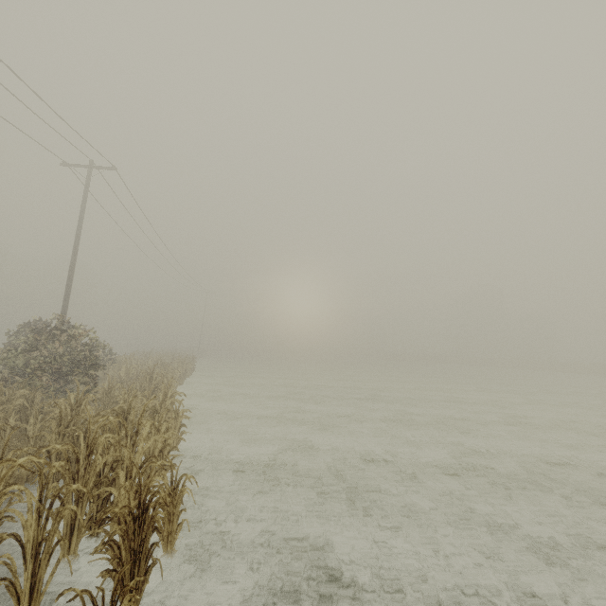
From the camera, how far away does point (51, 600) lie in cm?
356

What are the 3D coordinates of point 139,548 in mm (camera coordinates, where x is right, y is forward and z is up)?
(-1855, 3441, -2791)

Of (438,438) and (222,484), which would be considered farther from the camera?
(438,438)

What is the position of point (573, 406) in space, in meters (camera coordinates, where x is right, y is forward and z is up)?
(16.17, 18.12, -6.20)

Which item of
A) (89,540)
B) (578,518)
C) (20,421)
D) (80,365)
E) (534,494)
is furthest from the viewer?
(80,365)

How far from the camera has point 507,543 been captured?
4.99 meters

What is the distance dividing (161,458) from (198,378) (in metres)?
20.7

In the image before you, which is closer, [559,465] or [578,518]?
[578,518]

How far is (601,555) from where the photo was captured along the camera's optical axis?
4.77m

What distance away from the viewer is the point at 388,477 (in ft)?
24.1

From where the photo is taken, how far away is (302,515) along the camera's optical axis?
18.3 ft

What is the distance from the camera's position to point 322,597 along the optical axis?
12.4 ft

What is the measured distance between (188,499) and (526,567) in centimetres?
575

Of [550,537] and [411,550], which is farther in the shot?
[550,537]

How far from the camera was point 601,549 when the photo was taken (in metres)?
4.91

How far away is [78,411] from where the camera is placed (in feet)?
23.3

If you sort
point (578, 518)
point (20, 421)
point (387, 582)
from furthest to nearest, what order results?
point (20, 421) → point (578, 518) → point (387, 582)

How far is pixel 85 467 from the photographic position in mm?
4309
